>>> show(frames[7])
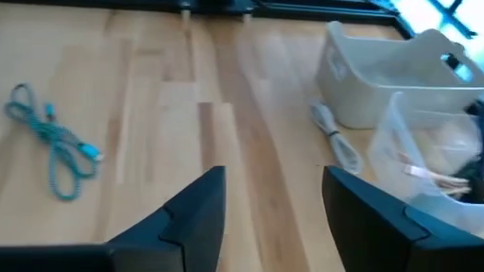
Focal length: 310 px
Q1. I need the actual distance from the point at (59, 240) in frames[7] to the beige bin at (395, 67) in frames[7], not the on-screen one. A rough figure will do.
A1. 50 centimeters

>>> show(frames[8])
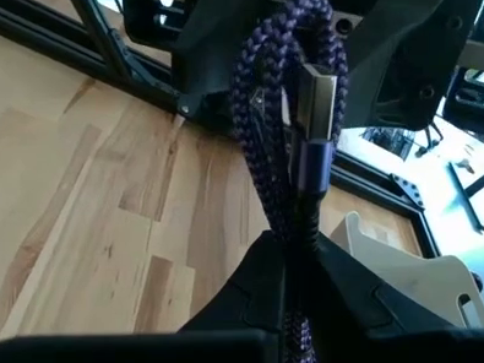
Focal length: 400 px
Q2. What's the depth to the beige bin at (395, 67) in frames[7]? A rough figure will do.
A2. 49 centimeters

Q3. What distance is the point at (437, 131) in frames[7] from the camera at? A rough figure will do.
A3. 42 centimeters

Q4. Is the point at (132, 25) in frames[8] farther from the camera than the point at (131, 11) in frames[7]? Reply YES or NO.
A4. NO

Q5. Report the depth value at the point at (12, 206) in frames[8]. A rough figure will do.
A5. 34 centimeters

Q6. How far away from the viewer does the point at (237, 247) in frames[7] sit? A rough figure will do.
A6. 28 centimeters

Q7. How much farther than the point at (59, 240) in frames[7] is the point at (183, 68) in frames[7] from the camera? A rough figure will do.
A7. 17 centimeters

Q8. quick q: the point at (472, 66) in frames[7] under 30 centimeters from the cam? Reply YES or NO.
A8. NO

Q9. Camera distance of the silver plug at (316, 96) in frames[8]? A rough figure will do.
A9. 8 centimeters

